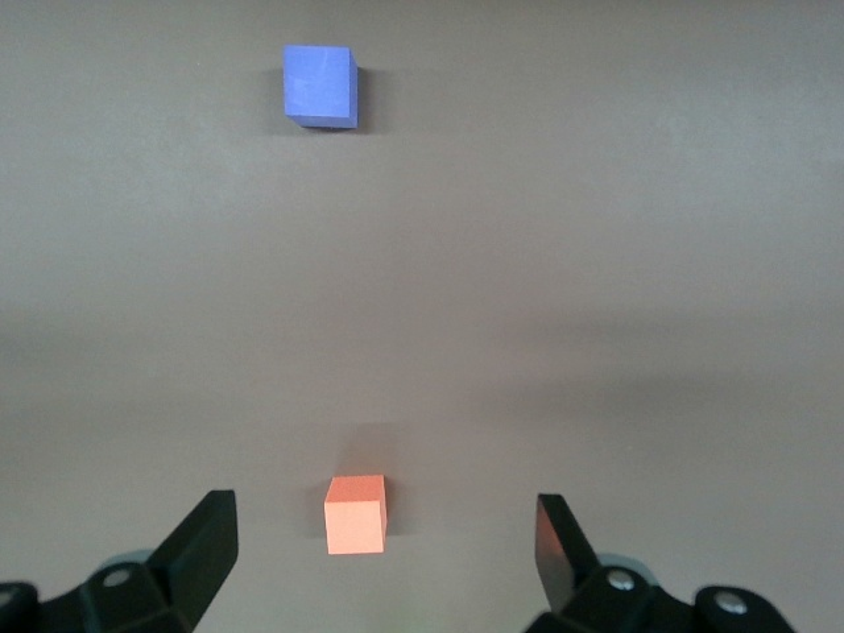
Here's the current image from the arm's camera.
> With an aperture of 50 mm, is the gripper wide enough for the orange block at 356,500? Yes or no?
no
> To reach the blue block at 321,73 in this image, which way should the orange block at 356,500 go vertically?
up
